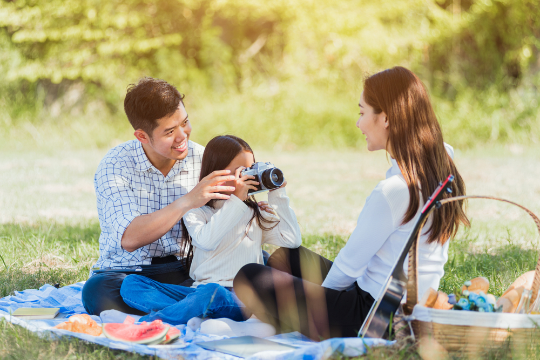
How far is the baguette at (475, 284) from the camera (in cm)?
396.0
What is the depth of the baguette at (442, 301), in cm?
382.2
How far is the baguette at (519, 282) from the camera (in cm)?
399.3
